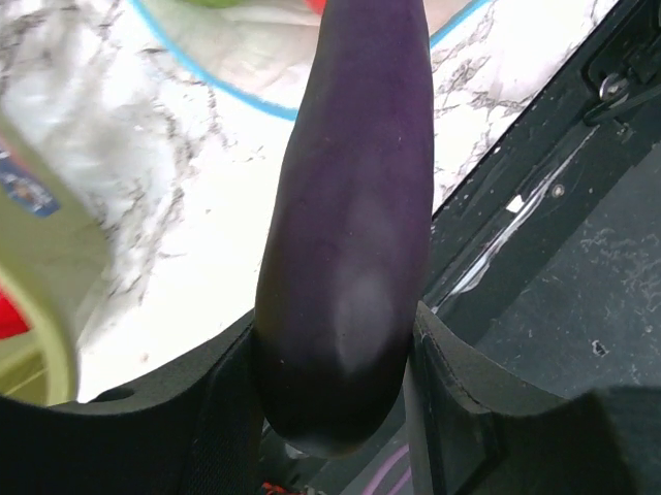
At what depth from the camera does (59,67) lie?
12.06 inches

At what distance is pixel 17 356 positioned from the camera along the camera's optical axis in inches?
13.70

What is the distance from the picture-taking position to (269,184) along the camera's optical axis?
0.354m

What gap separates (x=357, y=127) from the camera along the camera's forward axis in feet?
0.369

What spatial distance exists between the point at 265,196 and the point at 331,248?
0.260m

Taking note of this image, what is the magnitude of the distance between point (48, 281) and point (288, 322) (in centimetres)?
14.6

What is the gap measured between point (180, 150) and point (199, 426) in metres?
0.291

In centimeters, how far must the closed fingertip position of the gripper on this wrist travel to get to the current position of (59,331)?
12.1

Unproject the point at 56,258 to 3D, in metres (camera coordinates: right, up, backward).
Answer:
(-0.133, -0.005, -0.225)

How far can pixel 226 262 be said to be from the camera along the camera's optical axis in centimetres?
36.6

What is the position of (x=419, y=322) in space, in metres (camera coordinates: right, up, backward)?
(0.024, -0.020, -0.119)

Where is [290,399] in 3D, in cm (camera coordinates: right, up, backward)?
(-0.9, -3.5, -10.3)

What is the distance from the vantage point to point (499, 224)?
1.317 ft

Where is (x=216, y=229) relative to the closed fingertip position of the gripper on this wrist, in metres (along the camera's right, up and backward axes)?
(-0.091, 0.034, -0.208)

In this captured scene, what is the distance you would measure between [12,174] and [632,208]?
498 millimetres

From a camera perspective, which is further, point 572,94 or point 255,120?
point 572,94

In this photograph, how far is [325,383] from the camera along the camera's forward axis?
3.93 inches

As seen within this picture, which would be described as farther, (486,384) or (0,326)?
(0,326)

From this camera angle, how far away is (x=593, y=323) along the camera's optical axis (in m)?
0.456

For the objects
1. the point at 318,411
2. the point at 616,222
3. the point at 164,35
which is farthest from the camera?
the point at 616,222

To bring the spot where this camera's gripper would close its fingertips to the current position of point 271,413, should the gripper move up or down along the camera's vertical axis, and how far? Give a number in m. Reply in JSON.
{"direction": "down", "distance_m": 0.019}

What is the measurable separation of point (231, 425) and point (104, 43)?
0.303m

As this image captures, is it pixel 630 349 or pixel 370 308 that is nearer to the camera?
pixel 370 308

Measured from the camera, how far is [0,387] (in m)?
0.332

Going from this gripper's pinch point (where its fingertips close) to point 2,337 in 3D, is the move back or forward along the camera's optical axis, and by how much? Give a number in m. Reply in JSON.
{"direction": "forward", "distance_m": 0.120}

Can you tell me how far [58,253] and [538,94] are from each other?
1.228 ft

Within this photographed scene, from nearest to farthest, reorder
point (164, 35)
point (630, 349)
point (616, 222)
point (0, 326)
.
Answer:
1. point (0, 326)
2. point (164, 35)
3. point (616, 222)
4. point (630, 349)
